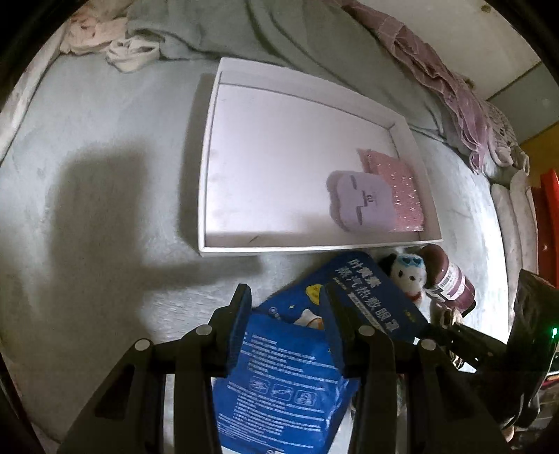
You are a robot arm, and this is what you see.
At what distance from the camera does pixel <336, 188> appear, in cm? I'd estimate 21.0 cm.
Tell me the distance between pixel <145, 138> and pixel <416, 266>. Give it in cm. Roughly 28.9 cm in a straight line.
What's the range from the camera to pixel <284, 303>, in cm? It's 15.8 cm away.
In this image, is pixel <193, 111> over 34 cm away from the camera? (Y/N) N
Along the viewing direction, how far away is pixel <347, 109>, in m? Looks like 0.245 m.
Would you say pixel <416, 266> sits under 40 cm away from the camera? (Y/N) Y
